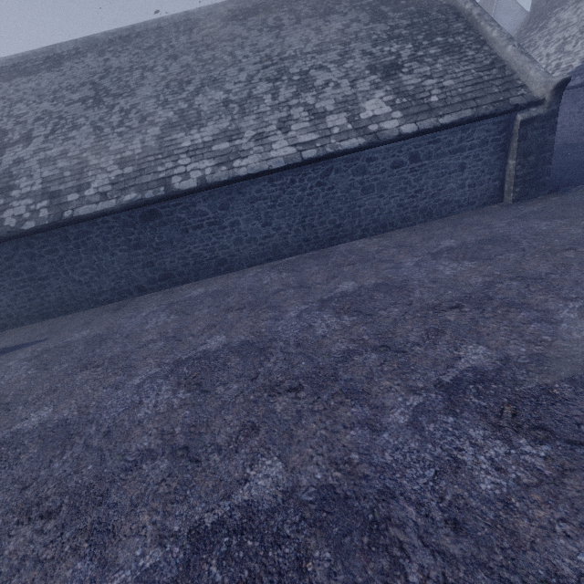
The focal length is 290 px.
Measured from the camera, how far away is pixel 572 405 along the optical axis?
128 inches

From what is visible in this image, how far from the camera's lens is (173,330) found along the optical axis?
279 inches

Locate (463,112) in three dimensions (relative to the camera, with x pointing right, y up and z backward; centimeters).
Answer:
(512, 537, -874)

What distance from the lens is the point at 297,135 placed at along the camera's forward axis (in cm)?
898

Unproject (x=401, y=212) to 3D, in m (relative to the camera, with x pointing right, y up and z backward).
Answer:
(3.65, 2.67, -9.78)

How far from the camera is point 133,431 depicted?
4426 millimetres

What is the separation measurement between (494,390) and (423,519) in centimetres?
187

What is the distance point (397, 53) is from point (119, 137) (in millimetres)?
9744

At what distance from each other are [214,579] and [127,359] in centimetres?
490

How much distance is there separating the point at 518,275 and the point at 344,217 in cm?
518

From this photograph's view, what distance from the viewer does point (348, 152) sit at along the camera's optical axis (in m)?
8.69

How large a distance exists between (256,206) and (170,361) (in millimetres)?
5412

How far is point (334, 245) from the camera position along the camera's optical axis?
9.98 metres

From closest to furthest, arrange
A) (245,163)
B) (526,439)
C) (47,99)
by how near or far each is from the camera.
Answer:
(526,439) → (245,163) → (47,99)

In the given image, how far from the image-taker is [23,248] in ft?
29.2

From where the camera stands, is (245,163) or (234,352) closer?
(234,352)

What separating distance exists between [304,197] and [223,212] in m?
2.59

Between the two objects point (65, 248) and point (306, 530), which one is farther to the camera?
point (65, 248)

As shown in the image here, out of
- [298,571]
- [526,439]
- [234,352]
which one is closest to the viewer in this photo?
[298,571]

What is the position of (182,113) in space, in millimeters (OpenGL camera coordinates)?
(-3666, 5947, -9734)

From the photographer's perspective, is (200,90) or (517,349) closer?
(517,349)

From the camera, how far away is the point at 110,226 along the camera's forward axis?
8.92m

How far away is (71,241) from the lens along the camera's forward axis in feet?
29.4
